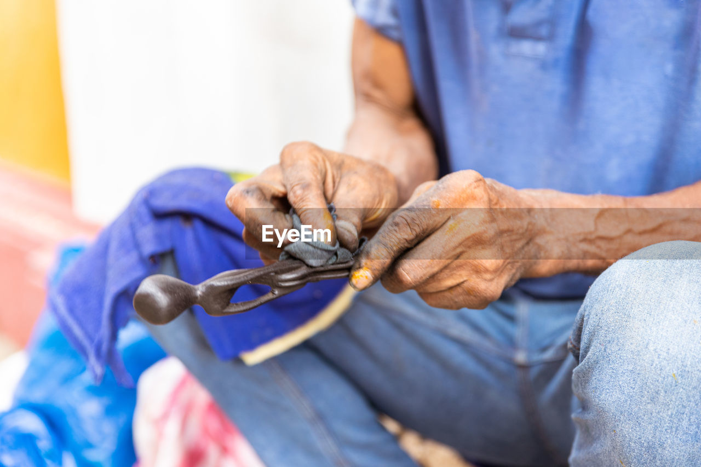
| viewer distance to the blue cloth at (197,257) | 29.5 inches |
